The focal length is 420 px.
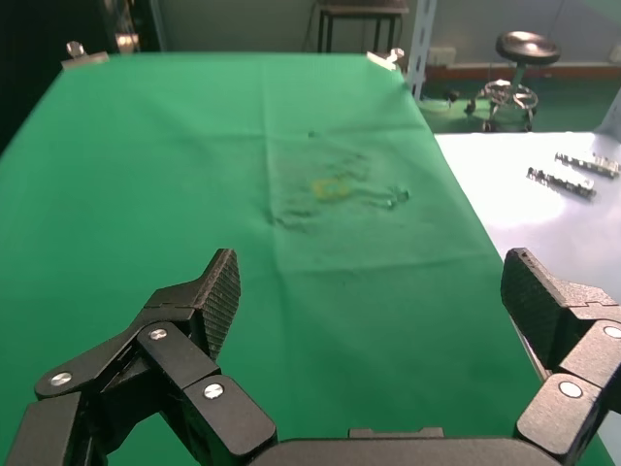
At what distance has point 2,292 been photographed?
17.33 inches

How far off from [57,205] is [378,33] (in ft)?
7.449

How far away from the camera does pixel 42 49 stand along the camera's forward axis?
170.1 centimetres

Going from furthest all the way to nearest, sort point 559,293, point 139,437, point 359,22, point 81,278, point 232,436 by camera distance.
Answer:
point 359,22 > point 81,278 > point 139,437 > point 559,293 > point 232,436

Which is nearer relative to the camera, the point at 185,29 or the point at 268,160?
the point at 268,160

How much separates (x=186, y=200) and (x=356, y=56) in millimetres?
508

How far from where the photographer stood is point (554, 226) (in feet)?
2.168

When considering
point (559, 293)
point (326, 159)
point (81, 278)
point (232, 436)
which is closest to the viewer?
point (232, 436)

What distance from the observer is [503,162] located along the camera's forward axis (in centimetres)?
79.0

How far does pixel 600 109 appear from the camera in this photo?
2.668 m

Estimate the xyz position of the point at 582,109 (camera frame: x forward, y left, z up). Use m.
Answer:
(2.650, -1.808, 0.824)

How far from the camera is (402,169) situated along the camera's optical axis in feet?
1.930

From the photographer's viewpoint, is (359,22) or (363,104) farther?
(359,22)

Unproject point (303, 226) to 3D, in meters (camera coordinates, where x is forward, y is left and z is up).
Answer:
(0.506, 0.007, 0.007)

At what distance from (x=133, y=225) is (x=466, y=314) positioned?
383 millimetres

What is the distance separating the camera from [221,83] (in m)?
0.755

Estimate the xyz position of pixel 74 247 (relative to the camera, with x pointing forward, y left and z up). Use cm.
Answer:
(48.3, 25.6, -1.5)

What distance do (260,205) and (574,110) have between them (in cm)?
289.1

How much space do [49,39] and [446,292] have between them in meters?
1.855

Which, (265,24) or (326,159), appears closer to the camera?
(326,159)

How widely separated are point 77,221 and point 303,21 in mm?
2395

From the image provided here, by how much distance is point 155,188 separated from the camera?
553mm

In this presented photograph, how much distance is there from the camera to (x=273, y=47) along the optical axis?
265.7 cm
